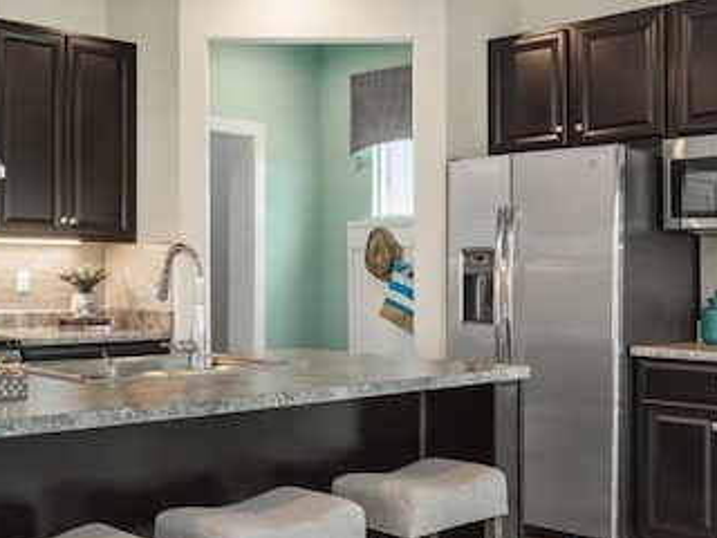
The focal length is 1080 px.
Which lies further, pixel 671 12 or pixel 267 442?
pixel 671 12

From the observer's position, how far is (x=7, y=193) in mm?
5257

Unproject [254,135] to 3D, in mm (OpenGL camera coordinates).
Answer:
(-680, 861, -7087)

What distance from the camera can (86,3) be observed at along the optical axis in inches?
230

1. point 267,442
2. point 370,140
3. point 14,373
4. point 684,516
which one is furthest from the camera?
point 370,140

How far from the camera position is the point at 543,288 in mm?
4945

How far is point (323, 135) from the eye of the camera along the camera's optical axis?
296 inches

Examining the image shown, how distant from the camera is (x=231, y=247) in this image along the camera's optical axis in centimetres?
714

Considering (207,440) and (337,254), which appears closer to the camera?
(207,440)

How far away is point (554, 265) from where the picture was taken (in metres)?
4.90

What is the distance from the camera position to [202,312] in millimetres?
3522

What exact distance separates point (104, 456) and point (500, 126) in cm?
352

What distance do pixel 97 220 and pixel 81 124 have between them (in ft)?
1.63

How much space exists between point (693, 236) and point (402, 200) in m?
2.42

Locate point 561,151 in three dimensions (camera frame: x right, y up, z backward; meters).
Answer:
(0.89, 0.51, -4.90)

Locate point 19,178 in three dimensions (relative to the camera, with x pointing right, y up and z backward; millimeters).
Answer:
(-1675, 448, -5305)

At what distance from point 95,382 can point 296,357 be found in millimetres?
1013

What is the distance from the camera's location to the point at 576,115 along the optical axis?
5353mm

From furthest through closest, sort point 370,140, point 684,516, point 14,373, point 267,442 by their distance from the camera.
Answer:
1. point 370,140
2. point 684,516
3. point 267,442
4. point 14,373

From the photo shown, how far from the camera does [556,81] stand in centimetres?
544

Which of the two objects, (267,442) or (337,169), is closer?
(267,442)

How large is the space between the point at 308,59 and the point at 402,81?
83cm

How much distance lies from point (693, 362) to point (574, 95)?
59.3 inches
